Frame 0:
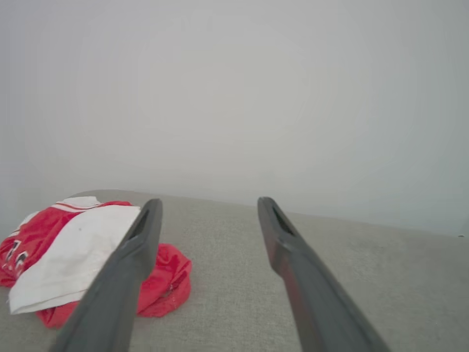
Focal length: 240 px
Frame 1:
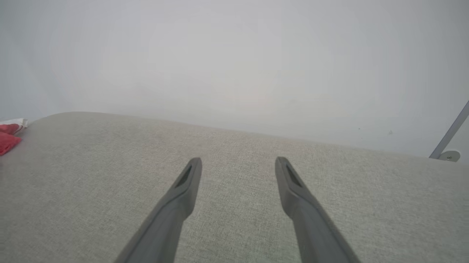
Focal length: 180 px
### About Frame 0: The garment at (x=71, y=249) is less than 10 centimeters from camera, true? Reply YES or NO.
NO

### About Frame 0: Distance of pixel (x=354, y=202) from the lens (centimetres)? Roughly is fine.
About 57 centimeters

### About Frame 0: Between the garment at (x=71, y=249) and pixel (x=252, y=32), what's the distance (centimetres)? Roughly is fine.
About 44 centimeters

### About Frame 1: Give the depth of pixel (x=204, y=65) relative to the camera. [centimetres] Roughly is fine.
About 44 centimeters

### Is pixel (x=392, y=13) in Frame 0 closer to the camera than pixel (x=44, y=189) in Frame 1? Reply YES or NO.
NO

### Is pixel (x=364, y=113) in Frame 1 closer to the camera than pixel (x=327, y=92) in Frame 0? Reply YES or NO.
YES

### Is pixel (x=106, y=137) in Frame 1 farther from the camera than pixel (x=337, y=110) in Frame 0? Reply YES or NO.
NO

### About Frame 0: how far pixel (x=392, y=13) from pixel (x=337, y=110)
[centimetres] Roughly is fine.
About 18 centimeters

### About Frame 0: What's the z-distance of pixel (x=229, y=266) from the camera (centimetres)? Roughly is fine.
About 30 centimeters

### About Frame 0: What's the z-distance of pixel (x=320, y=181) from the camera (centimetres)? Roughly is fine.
About 55 centimeters

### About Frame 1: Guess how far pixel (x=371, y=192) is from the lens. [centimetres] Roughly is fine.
About 21 centimeters

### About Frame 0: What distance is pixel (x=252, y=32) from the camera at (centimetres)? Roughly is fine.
About 43 centimeters

